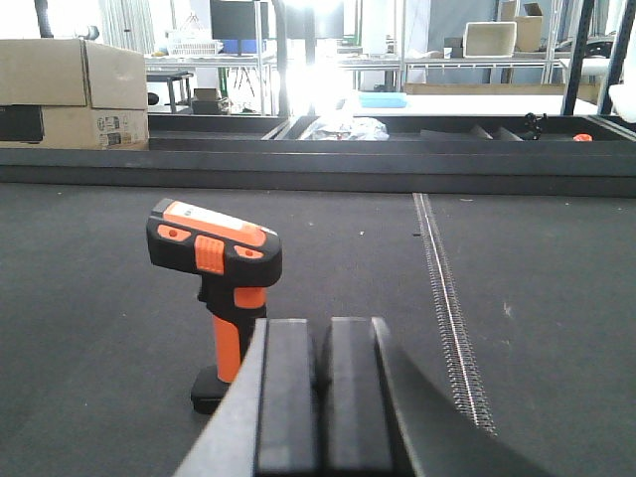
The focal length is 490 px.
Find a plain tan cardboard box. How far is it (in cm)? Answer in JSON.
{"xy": [86, 84], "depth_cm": 102.4}
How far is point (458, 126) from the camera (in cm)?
197.7
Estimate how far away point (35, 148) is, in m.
1.05
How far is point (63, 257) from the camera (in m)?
0.74
